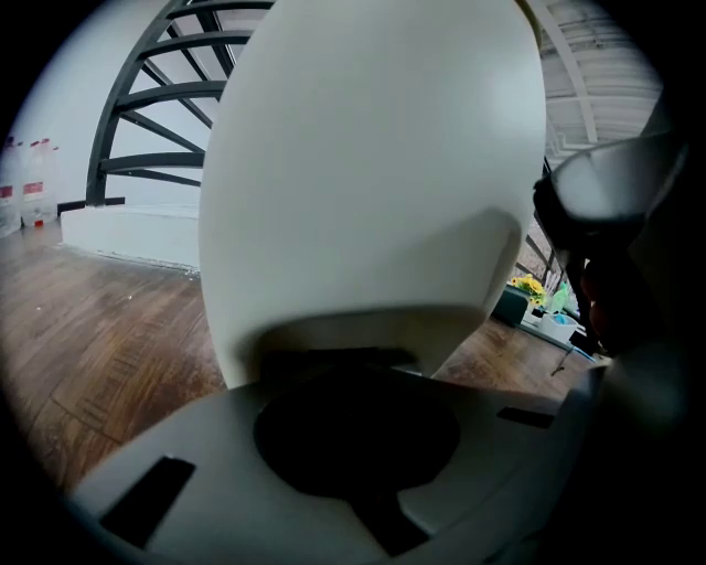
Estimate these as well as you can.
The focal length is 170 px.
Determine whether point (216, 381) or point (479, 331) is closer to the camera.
point (216, 381)
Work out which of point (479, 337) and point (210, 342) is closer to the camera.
point (210, 342)
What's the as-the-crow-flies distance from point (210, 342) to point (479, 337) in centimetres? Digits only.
48.6
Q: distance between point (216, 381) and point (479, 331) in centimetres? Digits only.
49.1
